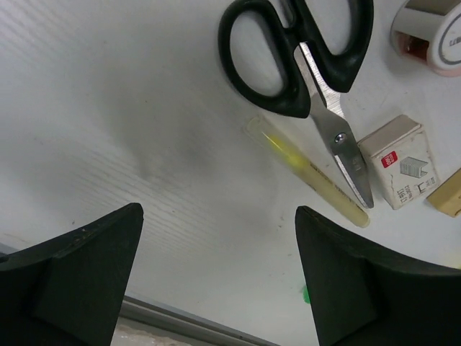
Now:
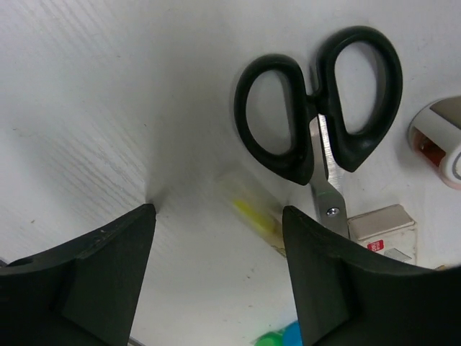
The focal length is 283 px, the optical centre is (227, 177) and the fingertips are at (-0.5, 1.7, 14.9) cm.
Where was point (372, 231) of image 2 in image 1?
[382, 145]
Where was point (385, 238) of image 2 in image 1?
[397, 148]
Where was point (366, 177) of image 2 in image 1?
[363, 96]
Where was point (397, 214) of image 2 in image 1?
[403, 123]
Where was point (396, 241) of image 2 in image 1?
[408, 149]
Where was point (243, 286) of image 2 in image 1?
[278, 236]
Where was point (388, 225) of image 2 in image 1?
[396, 135]
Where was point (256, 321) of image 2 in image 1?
[298, 268]
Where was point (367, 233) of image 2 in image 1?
[378, 148]
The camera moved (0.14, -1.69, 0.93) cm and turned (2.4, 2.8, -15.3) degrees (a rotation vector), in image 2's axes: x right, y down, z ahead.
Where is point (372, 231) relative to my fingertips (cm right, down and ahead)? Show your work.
Match in image 1: (382, 145)
Lens distortion: small
Without the rotation = (382, 145) rotated by (-2.4, -2.8, 15.3) degrees = (366, 197)
Parallax in y = 197 - 231 = -34 px
Pixels from centre = 197 - 177 = 20 px
Depth = (focal length · move down - pixels from centre · move ahead) / parallax = (283 · (-1.69) - 20 · 0.93) / (-34) = (-478.27 - 18.6) / (-34) = -496.87 / (-34) = 14.6 cm
Right of the camera = (x - centre x) · depth / focal length = (372 - 227) · 14.6 / 283 = 7.5 cm
Down from the camera = (y - centre y) · depth / focal length = (231 - 177) · 14.6 / 283 = 2.8 cm
From the fingertips = (right, down, depth) - fingertips = (7.5, 2.8, 14.6) - (-0.5, 1.7, 14.9) = (8.0, 1.1, -0.3) cm
If I closed now, would that point be between the fingertips? no
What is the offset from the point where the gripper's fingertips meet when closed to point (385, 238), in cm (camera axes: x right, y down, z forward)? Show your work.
Match in image 1: (397, 148)
Lens distortion: small
Without the rotation = (397, 148) rotated by (-2.4, -2.8, 15.3) degrees = (379, 203)
Parallax in y = 203 - 238 = -35 px
Pixels from centre = 203 - 177 = 26 px
Depth = (focal length · move down - pixels from centre · move ahead) / parallax = (283 · (-1.69) - 26 · 0.93) / (-35) = (-478.27 - 24.18) / (-35) = -502.45 / (-35) = 14.4 cm
Right of the camera ≈ 8.2 cm
Down from the camera ≈ 3.2 cm
From the fingertips = (right, down, depth) - fingertips = (8.2, 3.2, 14.4) - (-0.5, 1.7, 14.9) = (8.7, 1.5, -0.5) cm
If I closed now, would that point be between the fingertips? no
